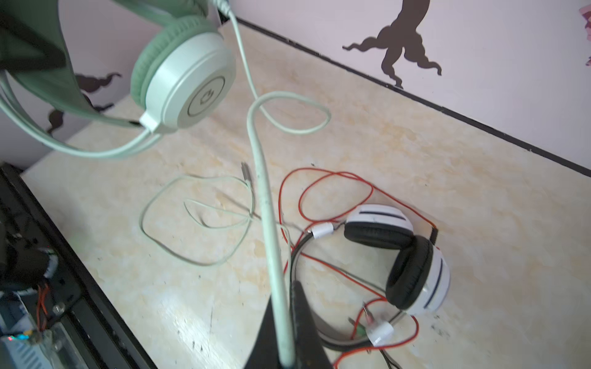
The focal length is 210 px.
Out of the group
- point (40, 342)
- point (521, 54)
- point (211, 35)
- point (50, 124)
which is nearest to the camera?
point (211, 35)

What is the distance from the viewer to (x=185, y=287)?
358mm

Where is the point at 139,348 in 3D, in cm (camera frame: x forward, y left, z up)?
(32.6, 23.0, -25.6)

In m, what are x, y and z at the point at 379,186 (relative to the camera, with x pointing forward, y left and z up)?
(0.421, -0.189, -0.022)

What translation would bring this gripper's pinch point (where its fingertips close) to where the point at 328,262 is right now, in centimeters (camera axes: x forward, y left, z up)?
(26.9, -7.4, -9.4)

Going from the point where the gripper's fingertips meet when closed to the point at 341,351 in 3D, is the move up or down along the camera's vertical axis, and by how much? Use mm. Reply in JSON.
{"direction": "down", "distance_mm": 175}

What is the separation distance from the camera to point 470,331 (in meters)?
0.311

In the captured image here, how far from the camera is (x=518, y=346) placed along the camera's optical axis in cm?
30.1

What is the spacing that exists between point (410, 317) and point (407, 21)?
0.552 m

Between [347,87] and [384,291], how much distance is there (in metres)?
0.446

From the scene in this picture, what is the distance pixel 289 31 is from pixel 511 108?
1.947ft

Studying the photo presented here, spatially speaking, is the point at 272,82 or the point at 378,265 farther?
the point at 272,82

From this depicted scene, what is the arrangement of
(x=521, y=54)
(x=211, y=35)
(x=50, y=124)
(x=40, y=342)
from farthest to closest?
(x=50, y=124) > (x=521, y=54) > (x=40, y=342) > (x=211, y=35)

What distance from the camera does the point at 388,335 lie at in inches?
10.70

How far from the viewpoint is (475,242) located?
0.365 meters

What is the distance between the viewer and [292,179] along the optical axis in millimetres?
438

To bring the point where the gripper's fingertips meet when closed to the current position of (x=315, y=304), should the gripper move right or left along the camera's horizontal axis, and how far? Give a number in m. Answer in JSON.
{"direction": "right", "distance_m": 0.048}

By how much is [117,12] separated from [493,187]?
94.4cm

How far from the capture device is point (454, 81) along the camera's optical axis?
48.1 cm

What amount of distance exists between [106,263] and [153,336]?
0.514 feet

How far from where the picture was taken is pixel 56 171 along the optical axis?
0.476m

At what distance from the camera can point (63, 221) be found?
0.422 meters

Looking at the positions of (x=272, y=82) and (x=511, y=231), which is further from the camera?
(x=272, y=82)

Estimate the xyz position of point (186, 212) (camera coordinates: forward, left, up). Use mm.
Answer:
(418, 202, -70)

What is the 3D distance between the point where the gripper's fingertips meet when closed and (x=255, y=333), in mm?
297

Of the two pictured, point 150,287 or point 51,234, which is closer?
point 150,287

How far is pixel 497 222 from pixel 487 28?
344 mm
